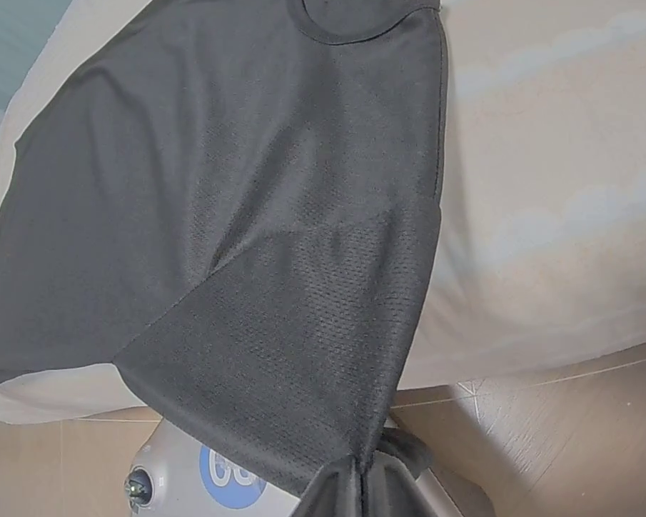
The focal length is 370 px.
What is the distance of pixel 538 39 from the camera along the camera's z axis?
14.4cm

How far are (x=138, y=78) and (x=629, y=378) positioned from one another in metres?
0.662

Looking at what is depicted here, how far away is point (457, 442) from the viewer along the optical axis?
46.5 cm

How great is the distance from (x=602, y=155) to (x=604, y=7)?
0.090 meters

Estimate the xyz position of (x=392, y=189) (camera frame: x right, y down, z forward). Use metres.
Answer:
(0.028, -0.028, 0.149)

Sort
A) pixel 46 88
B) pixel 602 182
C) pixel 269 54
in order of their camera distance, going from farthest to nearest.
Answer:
1. pixel 46 88
2. pixel 269 54
3. pixel 602 182

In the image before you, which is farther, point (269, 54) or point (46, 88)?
point (46, 88)

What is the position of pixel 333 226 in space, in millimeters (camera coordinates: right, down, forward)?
(5, -14, 158)

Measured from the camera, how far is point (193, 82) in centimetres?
25.6

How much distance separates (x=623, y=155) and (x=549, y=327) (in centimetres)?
8.7

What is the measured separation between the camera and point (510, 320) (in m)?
0.154

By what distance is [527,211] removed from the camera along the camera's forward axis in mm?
130

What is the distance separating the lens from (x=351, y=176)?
0.539 ft

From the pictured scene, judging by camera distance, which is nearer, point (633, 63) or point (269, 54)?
point (633, 63)

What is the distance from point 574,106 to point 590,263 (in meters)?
0.066

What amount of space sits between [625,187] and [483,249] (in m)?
0.062

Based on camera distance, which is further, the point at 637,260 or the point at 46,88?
the point at 46,88

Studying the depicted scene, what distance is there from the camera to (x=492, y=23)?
0.526ft

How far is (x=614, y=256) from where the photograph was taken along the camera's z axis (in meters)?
0.122

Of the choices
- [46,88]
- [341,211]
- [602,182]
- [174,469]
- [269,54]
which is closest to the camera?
[602,182]

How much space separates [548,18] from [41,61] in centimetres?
124.3

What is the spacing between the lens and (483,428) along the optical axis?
1.490ft

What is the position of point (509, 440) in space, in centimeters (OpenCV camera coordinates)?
(25.0, 24.6, 43.0)
